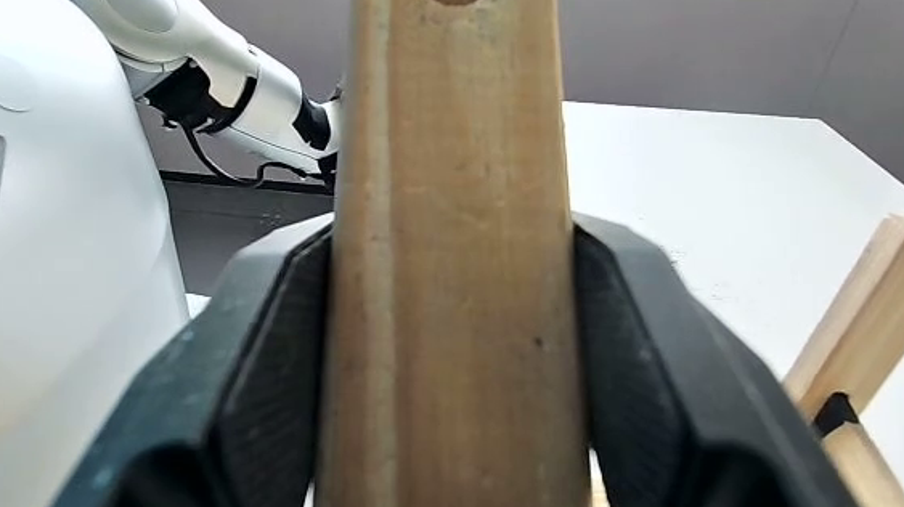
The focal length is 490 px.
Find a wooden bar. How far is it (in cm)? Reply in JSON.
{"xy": [455, 445], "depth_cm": 7.2}
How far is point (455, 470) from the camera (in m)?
0.071
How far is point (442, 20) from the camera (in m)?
0.093
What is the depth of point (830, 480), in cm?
4.6
